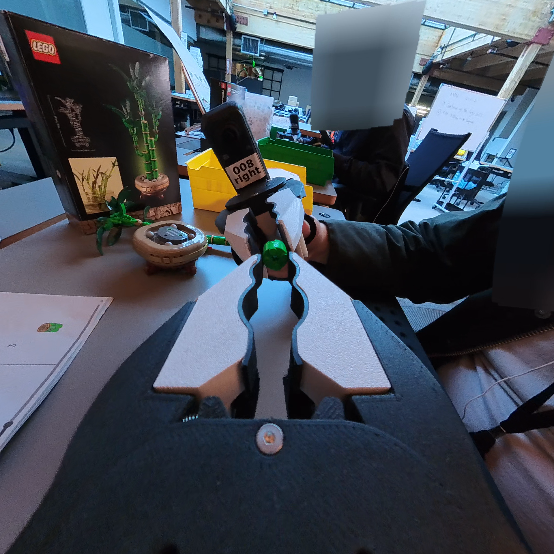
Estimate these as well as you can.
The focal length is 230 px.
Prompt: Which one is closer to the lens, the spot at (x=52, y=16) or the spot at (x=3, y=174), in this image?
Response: The spot at (x=3, y=174) is nearer.

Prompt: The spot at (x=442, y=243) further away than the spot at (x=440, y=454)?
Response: yes

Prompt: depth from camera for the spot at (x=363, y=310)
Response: It's about 3.5 in away.

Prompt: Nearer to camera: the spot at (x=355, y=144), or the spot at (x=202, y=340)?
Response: The spot at (x=202, y=340) is nearer the lens.

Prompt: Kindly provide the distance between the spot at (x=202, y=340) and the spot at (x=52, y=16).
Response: My estimate is 256.6 in.

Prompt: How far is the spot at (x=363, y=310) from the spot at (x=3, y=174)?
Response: About 128.1 in, straight-line.

